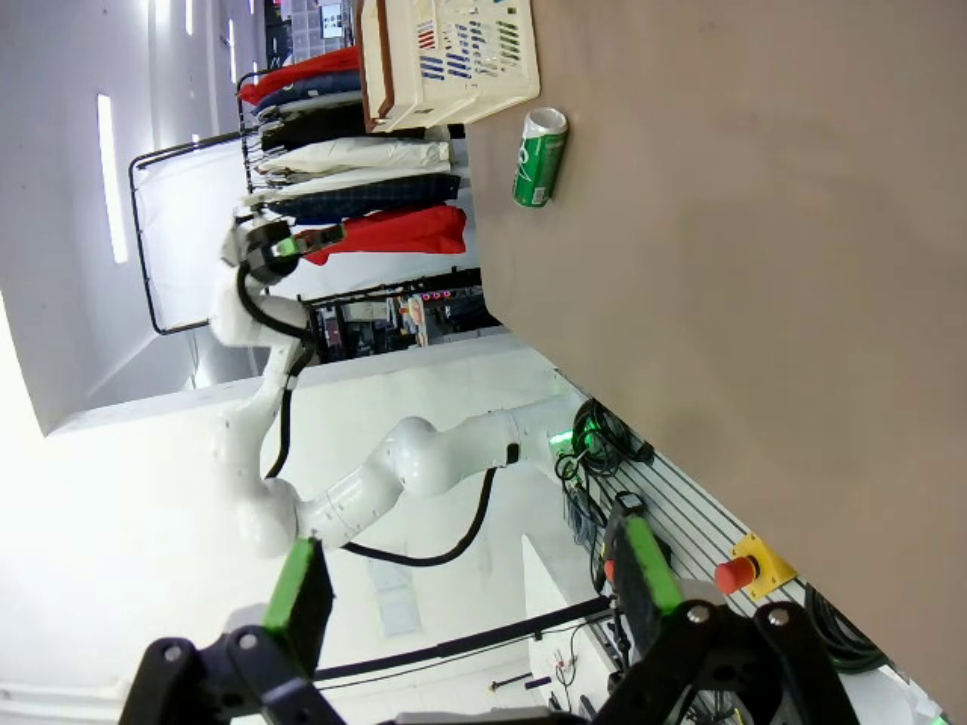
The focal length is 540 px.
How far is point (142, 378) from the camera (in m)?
2.996
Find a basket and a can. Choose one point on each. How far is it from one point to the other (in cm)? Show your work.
Basket: at (444, 61), depth ≈ 61.8 cm
Can: at (546, 124), depth ≈ 64.4 cm
Offset across the image ≈ 15.3 cm
Depth offset = 64.4 - 61.8 = 2.6 cm
Straight-line distance = sqrt(offset across the image^2 + depth offset^2) = sqrt(15.3^2 + 2.6^2) = 15.5 cm
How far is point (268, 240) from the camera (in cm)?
81.0
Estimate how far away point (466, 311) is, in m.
3.977
